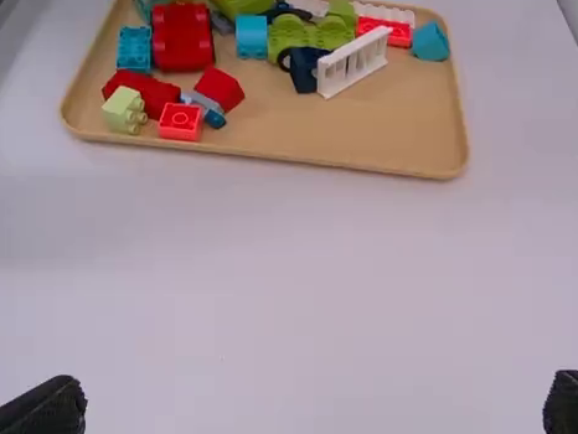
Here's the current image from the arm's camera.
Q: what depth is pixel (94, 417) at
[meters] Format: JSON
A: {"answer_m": 0.311}
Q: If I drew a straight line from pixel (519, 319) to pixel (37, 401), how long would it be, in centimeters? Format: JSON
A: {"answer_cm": 36.6}
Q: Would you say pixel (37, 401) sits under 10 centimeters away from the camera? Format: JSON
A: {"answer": true}
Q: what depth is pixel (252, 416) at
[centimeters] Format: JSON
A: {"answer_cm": 31.8}
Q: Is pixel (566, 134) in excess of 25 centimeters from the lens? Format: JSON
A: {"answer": true}
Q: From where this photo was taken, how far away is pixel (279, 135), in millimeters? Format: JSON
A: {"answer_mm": 459}
